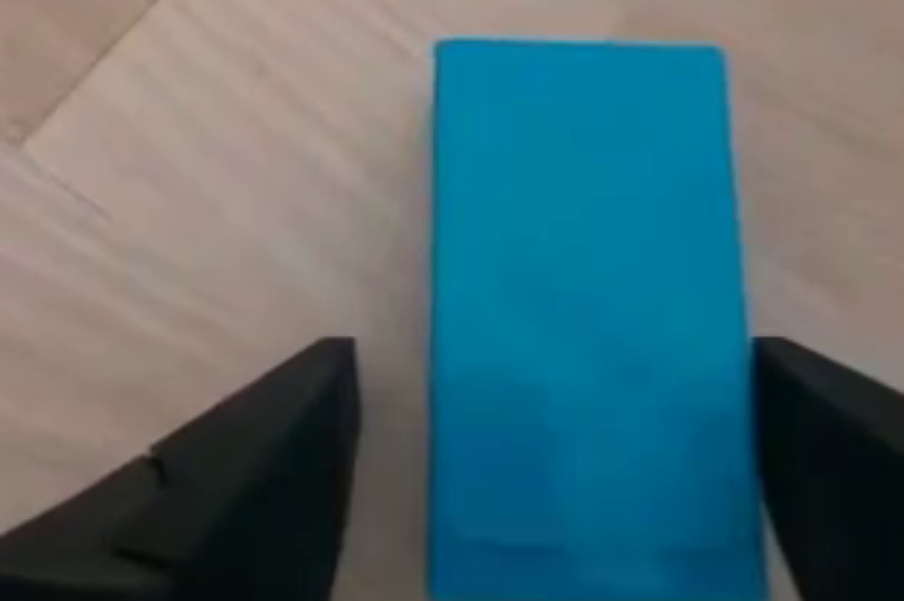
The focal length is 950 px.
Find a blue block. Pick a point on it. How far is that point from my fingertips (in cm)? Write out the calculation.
Where the fingertips would meet: pixel (547, 376), depth ≈ 10.9 cm
Blue block: pixel (591, 468), depth ≈ 9.2 cm
Forward = object depth - fingertip depth = 9.2 - 10.9 = -1.7 cm
Right of the fingertips ≈ 0.3 cm
Down from the fingertips ≈ 0.6 cm
Distance = √(forward² + right² + down²) = √((-1.7)² + 0.3² + 0.6²) = 1.8 cm
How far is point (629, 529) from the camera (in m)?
0.091
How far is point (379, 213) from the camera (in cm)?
12.5
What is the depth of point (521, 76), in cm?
10.5
